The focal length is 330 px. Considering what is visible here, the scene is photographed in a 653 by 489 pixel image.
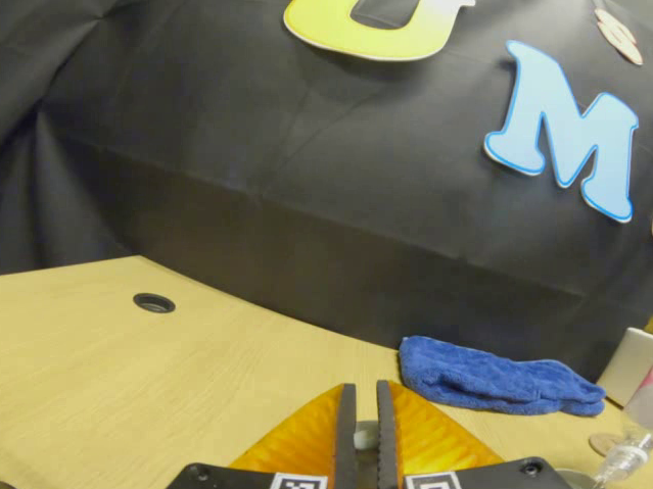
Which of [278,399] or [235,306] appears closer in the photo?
[278,399]

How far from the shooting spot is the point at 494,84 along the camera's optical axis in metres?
0.461

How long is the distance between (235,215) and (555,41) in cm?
77.4

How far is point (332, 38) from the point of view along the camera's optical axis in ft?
1.484

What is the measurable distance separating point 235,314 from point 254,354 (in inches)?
4.63

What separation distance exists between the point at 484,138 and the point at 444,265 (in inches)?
9.98

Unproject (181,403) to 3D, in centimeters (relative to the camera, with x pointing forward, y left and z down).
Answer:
(20.8, 11.6, 13.9)

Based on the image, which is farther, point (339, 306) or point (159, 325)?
point (339, 306)

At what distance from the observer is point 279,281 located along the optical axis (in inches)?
20.11

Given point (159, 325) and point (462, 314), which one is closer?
point (159, 325)

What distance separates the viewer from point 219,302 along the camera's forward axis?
18.69 inches

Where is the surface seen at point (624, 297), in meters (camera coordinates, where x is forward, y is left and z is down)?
(0.458, -0.614, 0.129)

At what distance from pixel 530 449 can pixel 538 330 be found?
0.999 feet

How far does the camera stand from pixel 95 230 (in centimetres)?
50.1

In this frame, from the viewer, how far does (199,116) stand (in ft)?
1.554

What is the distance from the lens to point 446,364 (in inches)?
16.26

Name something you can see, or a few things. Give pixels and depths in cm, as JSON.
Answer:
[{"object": "towel", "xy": [493, 378], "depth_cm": 37.2}]

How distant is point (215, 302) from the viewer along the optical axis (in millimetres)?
466
